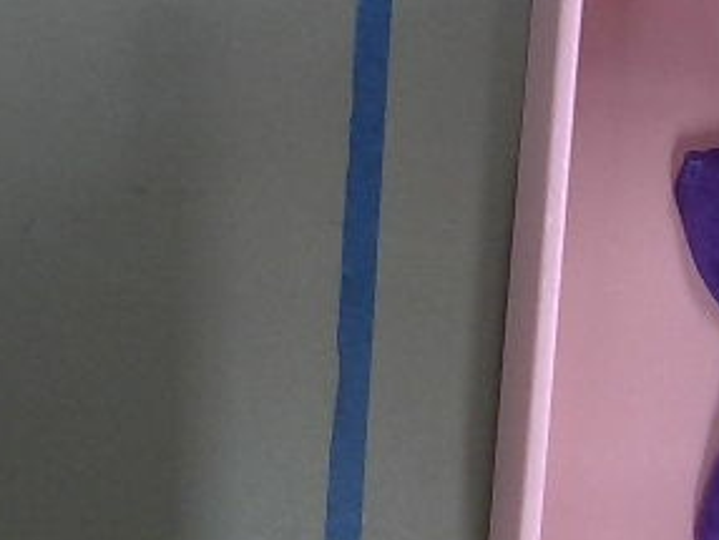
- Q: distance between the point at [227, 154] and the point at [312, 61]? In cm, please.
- Around 3.6 centimeters
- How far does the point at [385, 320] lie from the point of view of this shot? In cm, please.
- Around 33.2 centimeters
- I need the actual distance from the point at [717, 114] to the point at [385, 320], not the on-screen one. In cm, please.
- Around 11.0 centimeters
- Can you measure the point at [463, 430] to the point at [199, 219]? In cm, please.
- Around 9.5 centimeters
